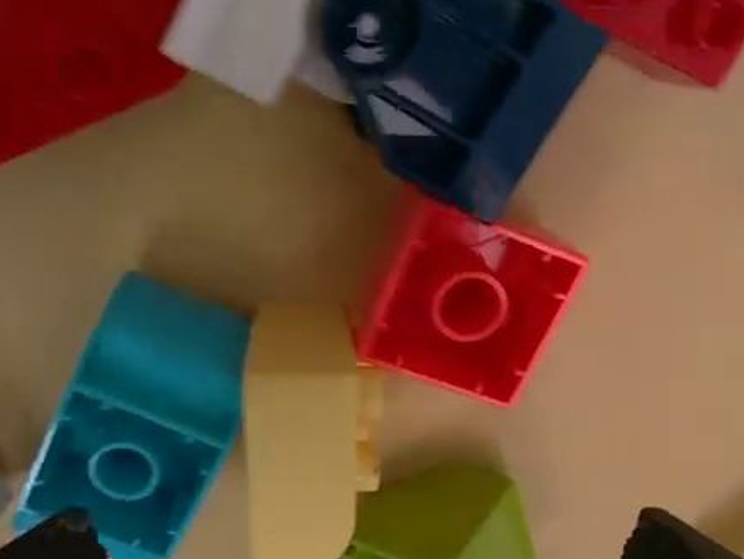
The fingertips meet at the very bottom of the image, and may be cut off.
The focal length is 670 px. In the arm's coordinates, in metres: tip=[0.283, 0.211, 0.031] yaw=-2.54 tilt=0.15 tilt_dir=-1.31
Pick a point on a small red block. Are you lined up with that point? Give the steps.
Small red block: pixel (473, 310)
Spot straight below the gripper: (353, 453)
Offset right in the picture ≈ 0.023 m
Offset up in the picture ≈ 0.022 m
Picture right, in the arm's axes = (cos(yaw), sin(yaw)) = (cos(-2.54), sin(-2.54)) = (-0.824, -0.566)
Picture up, in the arm's axes = (-sin(yaw), cos(yaw)) = (0.566, -0.824)
Move = offset right × picture right + offset up × picture up = 0.023 × (-0.824, -0.566) + 0.022 × (0.566, -0.824) = (-0.007, -0.031) m
Target = tip + move = (0.283, 0.211) + (-0.007, -0.031) = (0.276, 0.180) m
Length of the move = √((-0.007)² + (-0.031)²) = 0.032 m
Lined up (within 0.02 m)? 0.032 ≥ 0.02, so no
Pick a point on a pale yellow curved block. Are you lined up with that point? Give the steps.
Pale yellow curved block: pixel (299, 444)
Spot straight below the gripper: (353, 453)
Offset right in the picture ≈ -0.010 m
Offset up in the picture ≈ 0.002 m
Picture right, in the arm's axes = (cos(yaw), sin(yaw)) = (cos(-2.54), sin(-2.54)) = (-0.824, -0.566)
Picture up, in the arm's axes = (-sin(yaw), cos(yaw)) = (0.566, -0.824)
Move = offset right × picture right + offset up × picture up = -0.010 × (-0.824, -0.566) + 0.002 × (0.566, -0.824) = (0.009, 0.004) m
Target = tip + move = (0.283, 0.211) + (0.009, 0.004) = (0.292, 0.215) m
Length of the move = √(0.009² + 0.004²) = 0.010 m
Lined up (within 0.02 m)? 0.010 < 0.02, so yes
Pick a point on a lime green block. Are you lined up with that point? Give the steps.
Lime green block: pixel (456, 556)
Spot straight below the gripper: (353, 453)
Offset right in the picture ≈ 0.021 m
Offset up in the picture ≈ -0.031 m
Picture right, in the arm's axes = (cos(yaw), sin(yaw)) = (cos(-2.54), sin(-2.54)) = (-0.824, -0.566)
Picture up, in the arm's axes = (-sin(yaw), cos(yaw)) = (0.566, -0.824)
Move = offset right × picture right + offset up × picture up = 0.021 × (-0.824, -0.566) + (-0.031) × (0.566, -0.824) = (-0.035, 0.014) m
Target = tip + move = (0.283, 0.211) + (-0.035, 0.014) = (0.248, 0.225) m
Length of the move = √((-0.035)² + 0.014²) = 0.038 m
Lined up (within 0.02 m)? 0.038 ≥ 0.02, so no
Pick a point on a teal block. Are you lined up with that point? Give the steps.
Teal block: pixel (133, 425)
Spot straight below the gripper: (353, 453)
Offset right in the picture ≈ -0.042 m
Offset up in the picture ≈ -0.001 m
Picture right, in the arm's axes = (cos(yaw), sin(yaw)) = (cos(-2.54), sin(-2.54)) = (-0.824, -0.566)
Picture up, in the arm's axes = (-sin(yaw), cos(yaw)) = (0.566, -0.824)
Move = offset right × picture right + offset up × picture up = -0.042 × (-0.824, -0.566) + (-0.001) × (0.566, -0.824) = (0.034, 0.025) m
Target = tip + move = (0.283, 0.211) + (0.034, 0.025) = (0.317, 0.236) m
Length of the move = √(0.034² + 0.025²) = 0.042 m
Lined up (within 0.02 m)? 0.042 ≥ 0.02, so no
